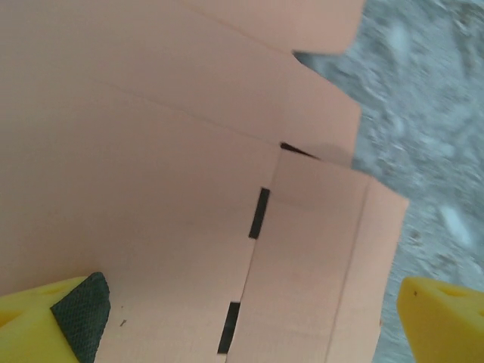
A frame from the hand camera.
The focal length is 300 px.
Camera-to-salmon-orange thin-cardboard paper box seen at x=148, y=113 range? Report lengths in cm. 11.2
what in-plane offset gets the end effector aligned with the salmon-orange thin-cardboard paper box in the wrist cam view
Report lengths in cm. left: 3.8, up: 4.7
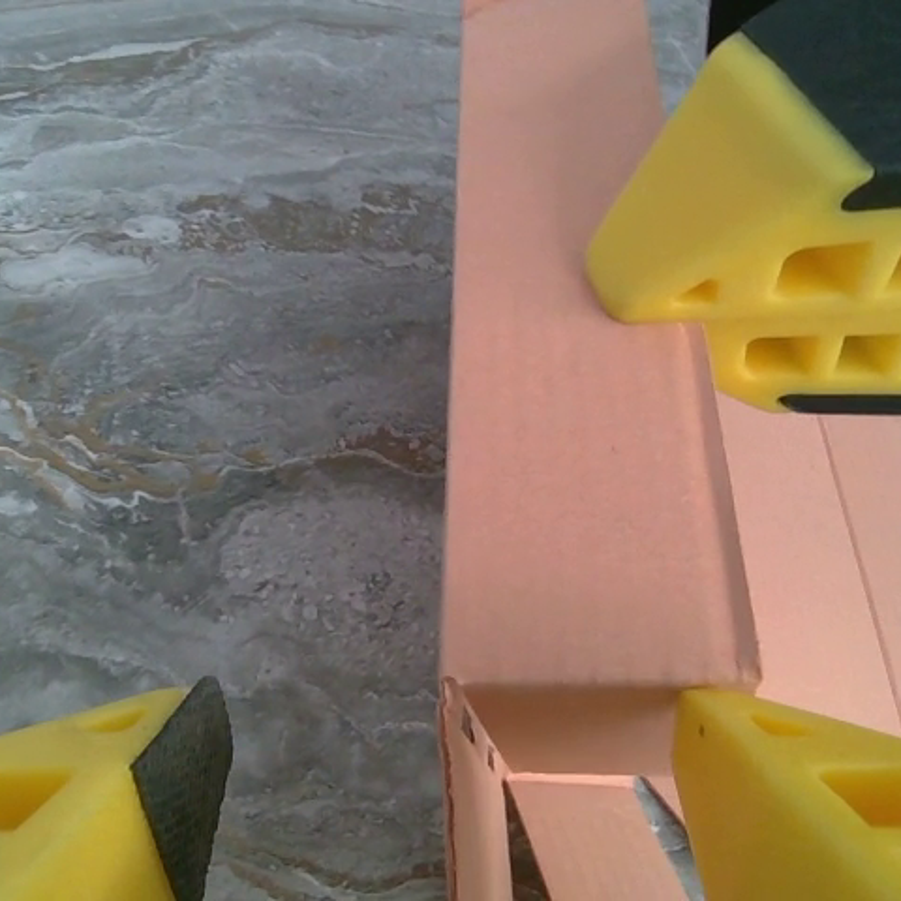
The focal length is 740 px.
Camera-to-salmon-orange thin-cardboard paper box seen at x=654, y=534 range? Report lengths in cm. 9.6
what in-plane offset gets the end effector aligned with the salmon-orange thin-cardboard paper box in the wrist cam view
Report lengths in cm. right: 2.7, up: 2.0
